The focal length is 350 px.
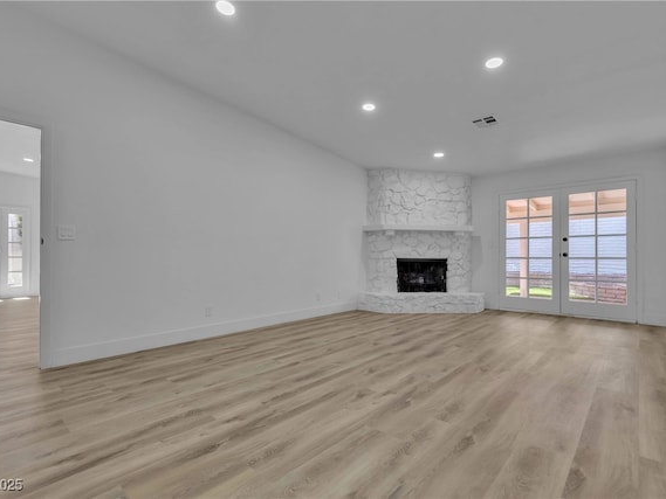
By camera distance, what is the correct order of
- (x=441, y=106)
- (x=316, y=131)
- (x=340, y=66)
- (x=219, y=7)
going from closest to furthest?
(x=219, y=7) → (x=340, y=66) → (x=441, y=106) → (x=316, y=131)

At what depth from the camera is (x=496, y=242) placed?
6.70 metres

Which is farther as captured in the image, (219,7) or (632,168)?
(632,168)

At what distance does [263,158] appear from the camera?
4.63 metres

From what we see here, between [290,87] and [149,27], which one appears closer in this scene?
[149,27]

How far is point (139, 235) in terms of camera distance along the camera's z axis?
3373mm

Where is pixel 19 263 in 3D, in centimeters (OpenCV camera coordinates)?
(-710, 32, 795)

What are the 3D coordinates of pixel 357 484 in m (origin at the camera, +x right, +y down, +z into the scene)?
(0.10, 0.94, 1.41)

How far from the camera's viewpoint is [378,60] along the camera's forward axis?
311 centimetres

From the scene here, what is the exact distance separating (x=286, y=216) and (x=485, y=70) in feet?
9.58

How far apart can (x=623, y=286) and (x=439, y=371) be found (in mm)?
4420

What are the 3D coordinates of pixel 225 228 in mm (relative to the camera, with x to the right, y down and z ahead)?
(-1266, -249, 4142)

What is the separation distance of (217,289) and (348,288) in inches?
105

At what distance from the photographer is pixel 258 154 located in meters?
4.55

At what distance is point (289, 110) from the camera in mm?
4216

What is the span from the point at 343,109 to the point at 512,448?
364 cm

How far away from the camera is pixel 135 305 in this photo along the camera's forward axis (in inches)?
131

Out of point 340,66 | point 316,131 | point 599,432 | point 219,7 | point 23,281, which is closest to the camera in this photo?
point 599,432

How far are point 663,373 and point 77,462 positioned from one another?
13.3ft

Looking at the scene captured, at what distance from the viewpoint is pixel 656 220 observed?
17.0 ft

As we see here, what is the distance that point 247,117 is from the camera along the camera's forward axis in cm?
438

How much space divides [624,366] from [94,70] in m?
5.31
